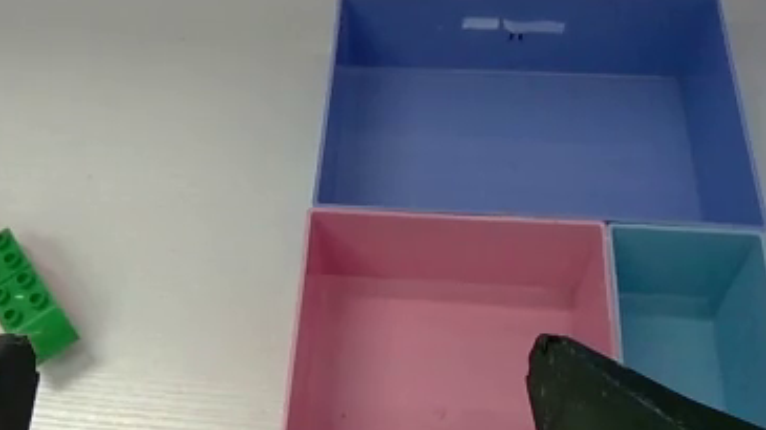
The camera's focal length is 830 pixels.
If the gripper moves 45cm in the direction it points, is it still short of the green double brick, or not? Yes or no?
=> no
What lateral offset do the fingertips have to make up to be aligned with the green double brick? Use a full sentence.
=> I need to move sideways to line up with the green double brick, and the move is 14.4cm left.
